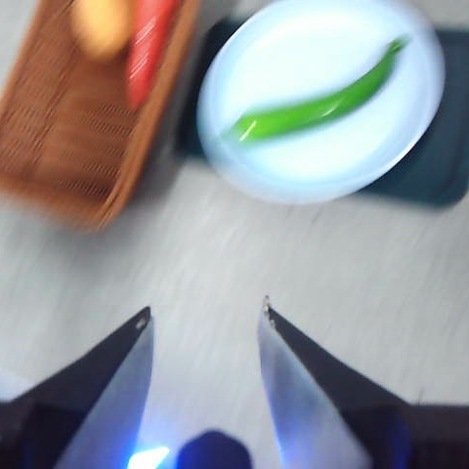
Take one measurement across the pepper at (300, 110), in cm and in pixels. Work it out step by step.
True size ≈ 14.1 cm
Edges: (240, 141), (392, 65)
Apparent size = √((392 − 240)² + (141 − 65)²) = 170 px
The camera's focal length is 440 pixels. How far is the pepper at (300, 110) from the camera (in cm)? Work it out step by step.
Distance = focal length × true size ÷ apparent size = 440 × 14.1 ÷ 170 = 36.5 cm
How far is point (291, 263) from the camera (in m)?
0.388
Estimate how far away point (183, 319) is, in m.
0.413
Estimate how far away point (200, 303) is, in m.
0.410
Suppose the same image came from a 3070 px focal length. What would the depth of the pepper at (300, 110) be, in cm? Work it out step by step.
Distance = focal length × true size ÷ apparent size = 3070 × 14.1 ÷ 170 = 254.6 cm
